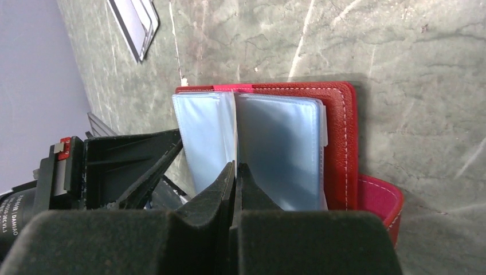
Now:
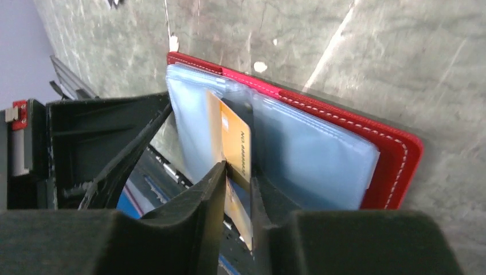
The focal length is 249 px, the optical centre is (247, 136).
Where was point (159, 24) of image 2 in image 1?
[173, 71]
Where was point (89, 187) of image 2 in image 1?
[112, 206]
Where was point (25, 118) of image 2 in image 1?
[68, 150]
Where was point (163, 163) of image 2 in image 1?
[179, 195]
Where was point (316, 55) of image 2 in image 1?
[285, 74]
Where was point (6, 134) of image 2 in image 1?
[53, 163]
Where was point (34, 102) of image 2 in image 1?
[76, 138]
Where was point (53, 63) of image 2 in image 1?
[89, 119]
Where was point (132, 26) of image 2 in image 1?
[153, 76]
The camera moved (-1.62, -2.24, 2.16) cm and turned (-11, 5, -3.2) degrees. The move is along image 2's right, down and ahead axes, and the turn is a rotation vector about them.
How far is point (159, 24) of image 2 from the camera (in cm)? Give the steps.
Match in image 1: (173, 71)
Lens distortion: small
Corrected for the turn = (173, 71) rotated by (11, -5, 3.2) degrees = (148, 8)
Disparity in y = 8 − 24 = -16 px
Pixels from centre = 8 − 136 = -128 px
Depth = (focal length × move down − pixels from centre × move ahead) / disparity = (249 × (-2.24) − (-128) × 2.16) / (-16) = (-557.76 − (-276.48)) / (-16) = -281.28 / (-16) = 17.6 cm
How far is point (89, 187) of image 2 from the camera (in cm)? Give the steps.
Match in image 1: (112, 206)
Lens distortion: small
Corrected for the turn = (112, 206) rotated by (11, -5, 3.2) degrees = (85, 150)
Disparity in y = 150 − 187 = -37 px
Pixels from centre = 150 − 136 = 14 px
Depth = (focal length × move down − pixels from centre × move ahead) / disparity = (249 × (-2.24) − 14 × 2.16) / (-37) = (-557.76 − 30.24) / (-37) = -588 / (-37) = 15.9 cm
